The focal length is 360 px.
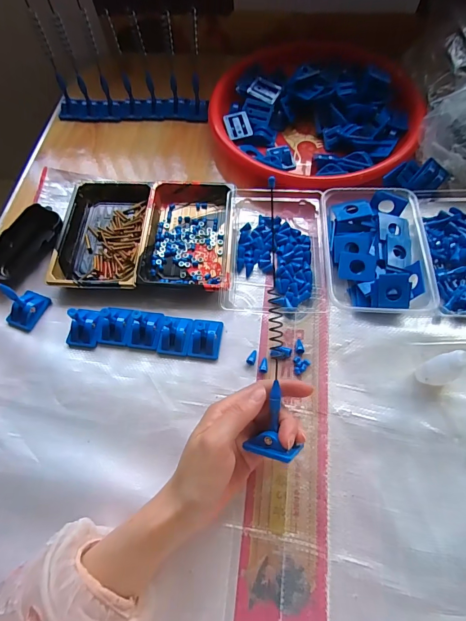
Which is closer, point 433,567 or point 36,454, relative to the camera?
point 433,567

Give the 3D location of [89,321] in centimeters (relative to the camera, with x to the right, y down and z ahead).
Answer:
(-16.2, 1.2, 40.3)

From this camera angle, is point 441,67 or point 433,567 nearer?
point 433,567

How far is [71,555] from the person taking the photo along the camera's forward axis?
26.4 cm

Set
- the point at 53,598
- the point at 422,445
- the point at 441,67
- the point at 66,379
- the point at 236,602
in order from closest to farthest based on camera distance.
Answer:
the point at 53,598 < the point at 236,602 < the point at 422,445 < the point at 66,379 < the point at 441,67

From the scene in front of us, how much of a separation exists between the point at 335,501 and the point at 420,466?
87 mm

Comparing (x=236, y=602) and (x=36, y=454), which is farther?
(x=36, y=454)

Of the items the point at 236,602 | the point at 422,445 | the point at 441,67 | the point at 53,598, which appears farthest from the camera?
the point at 441,67

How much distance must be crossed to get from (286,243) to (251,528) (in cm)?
31.2

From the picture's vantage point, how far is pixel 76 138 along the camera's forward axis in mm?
562

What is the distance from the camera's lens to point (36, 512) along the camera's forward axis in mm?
326

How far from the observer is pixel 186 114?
1.896 feet

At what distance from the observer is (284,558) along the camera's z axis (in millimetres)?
306

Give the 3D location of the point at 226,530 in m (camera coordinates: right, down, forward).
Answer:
(-0.006, 0.196, 0.319)

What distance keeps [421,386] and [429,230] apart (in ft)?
0.651

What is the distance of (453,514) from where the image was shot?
0.316 metres

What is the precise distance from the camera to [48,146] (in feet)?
1.843

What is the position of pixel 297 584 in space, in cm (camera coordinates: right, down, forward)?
(5.4, 22.9, 29.8)

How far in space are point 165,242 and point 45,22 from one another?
1.144 ft

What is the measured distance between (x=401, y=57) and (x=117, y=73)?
427mm

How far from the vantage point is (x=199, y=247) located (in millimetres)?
456

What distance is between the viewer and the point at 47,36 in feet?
1.646

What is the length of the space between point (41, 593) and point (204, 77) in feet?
2.367
